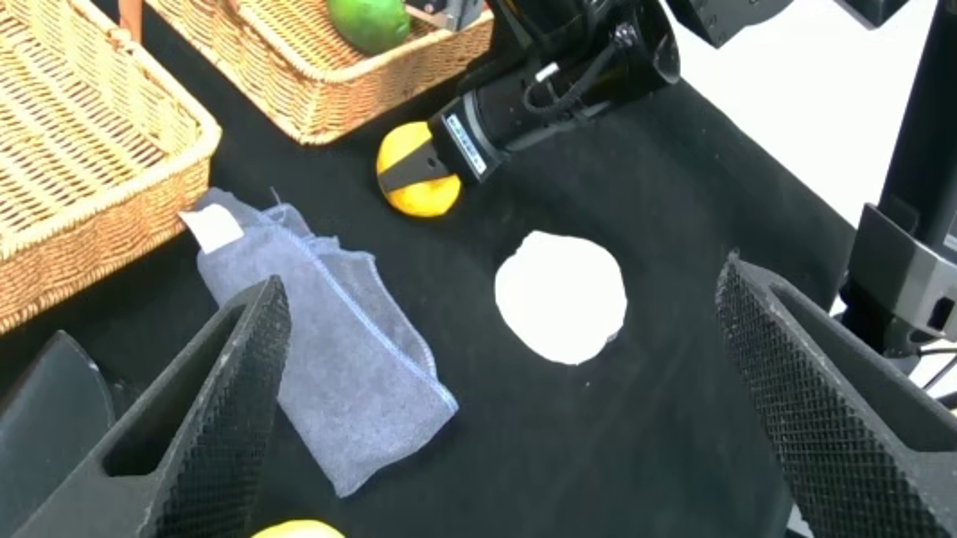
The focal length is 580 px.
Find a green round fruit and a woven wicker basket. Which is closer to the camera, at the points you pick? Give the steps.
Green round fruit: at (381, 27), depth ~ 49.8 cm
Woven wicker basket: at (49, 130), depth ~ 37.1 cm
Depths: 37.1 < 49.8
Answer: woven wicker basket
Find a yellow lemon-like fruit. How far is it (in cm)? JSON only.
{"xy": [424, 199], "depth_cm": 44.4}
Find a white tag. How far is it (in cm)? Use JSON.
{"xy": [212, 226], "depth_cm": 35.6}
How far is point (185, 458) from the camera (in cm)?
7.9
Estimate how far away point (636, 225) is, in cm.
56.8
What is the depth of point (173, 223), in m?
0.36
